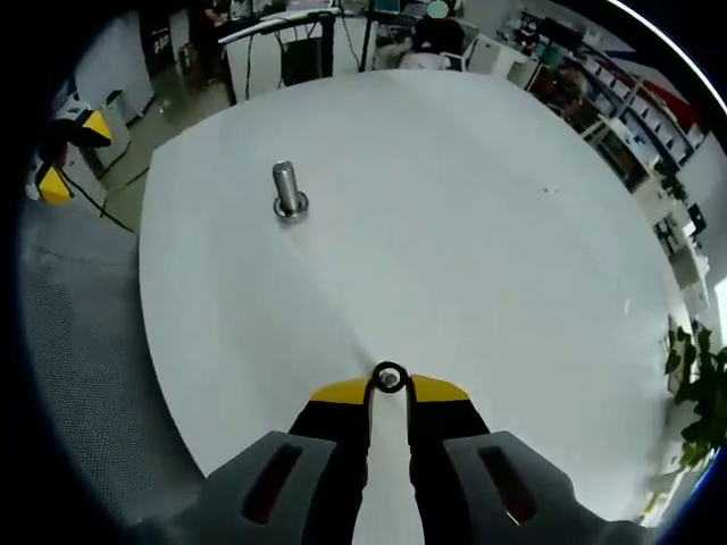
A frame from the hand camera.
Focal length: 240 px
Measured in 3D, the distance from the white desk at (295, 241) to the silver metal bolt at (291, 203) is 1.5 inches.
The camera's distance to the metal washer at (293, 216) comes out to 8.7 inches.
